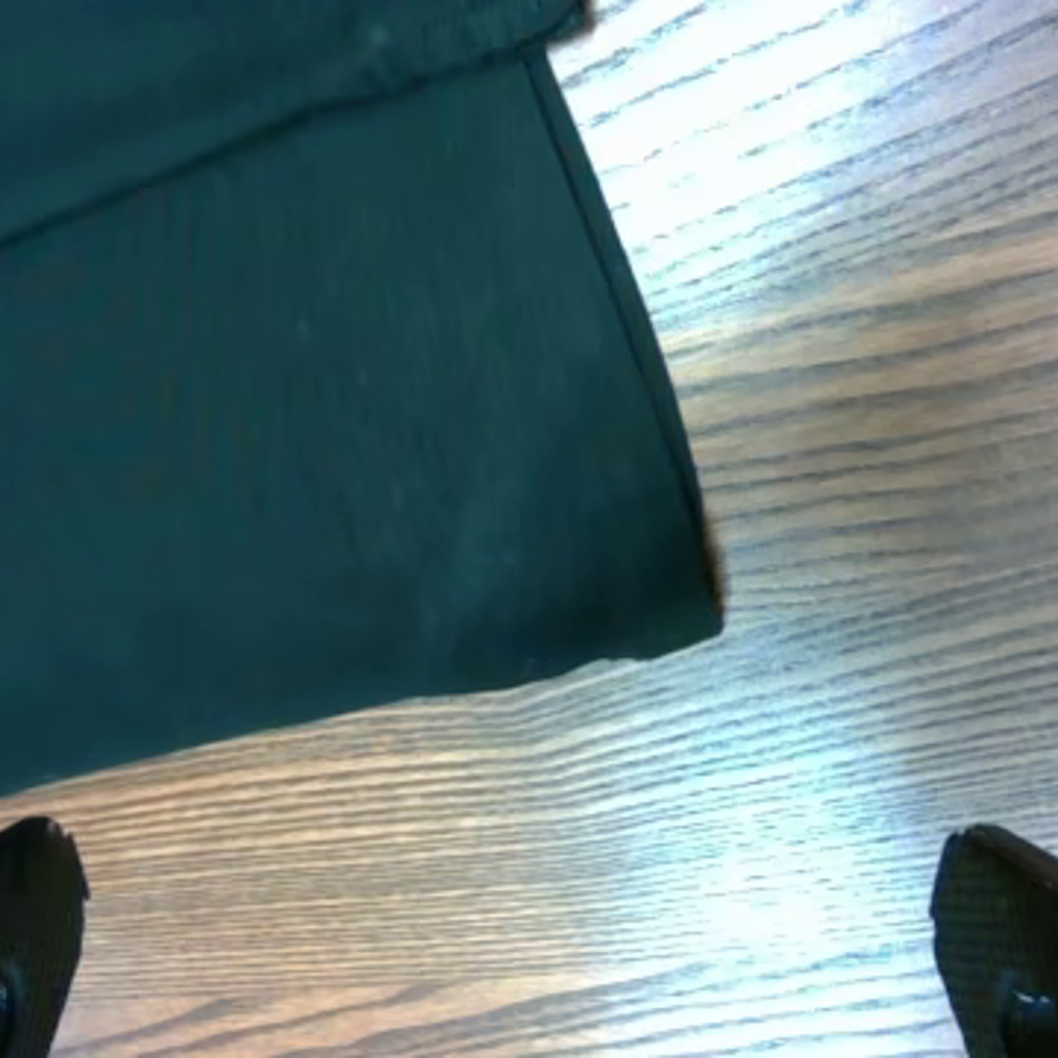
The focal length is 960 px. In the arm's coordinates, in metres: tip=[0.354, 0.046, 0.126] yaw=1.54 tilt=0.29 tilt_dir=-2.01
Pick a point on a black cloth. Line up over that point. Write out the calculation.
Black cloth: at (133, 436)
Going straight down, the gripper lands at: (664, 502)
Error right in the image ≈ -0.135 m
Error up in the image ≈ 0.008 m
Image right, in the arm's axes = (cos(yaw), sin(yaw)) = (cos(1.54), sin(1.54)) = (0.031, 1.000)
Image up, in the arm's axes = (-sin(yaw), cos(yaw)) = (-1.000, 0.031)
Move = error right · image right + error up · image up = -0.135 · (0.031, 1.000) + 0.008 · (-1.000, 0.031) = (-0.012, -0.135) m
Goal = tip + move = (0.354, 0.046) + (-0.012, -0.135) = (0.342, -0.089) m
Distance to move = √((-0.012)² + (-0.135)²) = 0.136 m
Lined up before moving (within 0.02 m)? 0.136 ≥ 0.02, so no
